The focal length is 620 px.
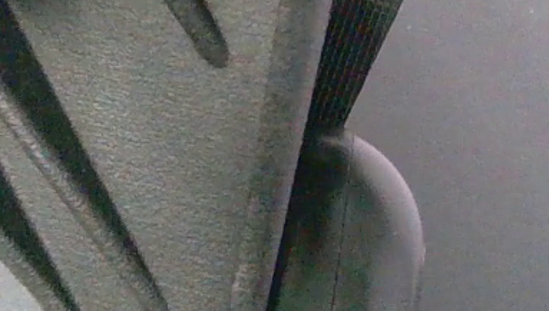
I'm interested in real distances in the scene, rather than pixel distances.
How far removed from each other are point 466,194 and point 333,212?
1.067ft

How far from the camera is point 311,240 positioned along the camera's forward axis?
98mm

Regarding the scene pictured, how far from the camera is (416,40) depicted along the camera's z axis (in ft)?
1.478

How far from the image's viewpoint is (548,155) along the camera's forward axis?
0.433m

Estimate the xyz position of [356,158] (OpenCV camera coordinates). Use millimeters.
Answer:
(13, 0, 103)

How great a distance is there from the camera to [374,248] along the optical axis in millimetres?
99

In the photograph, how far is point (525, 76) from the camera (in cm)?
46.0

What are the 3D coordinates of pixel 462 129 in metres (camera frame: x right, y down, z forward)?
(0.127, -0.018, 0.425)

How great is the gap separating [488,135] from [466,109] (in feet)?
0.074

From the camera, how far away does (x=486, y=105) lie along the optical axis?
0.439 meters

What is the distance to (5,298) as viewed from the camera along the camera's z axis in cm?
31.2

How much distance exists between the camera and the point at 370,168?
103mm

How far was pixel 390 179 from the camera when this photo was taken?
105 mm

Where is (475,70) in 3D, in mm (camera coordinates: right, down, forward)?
(146, -62, 452)
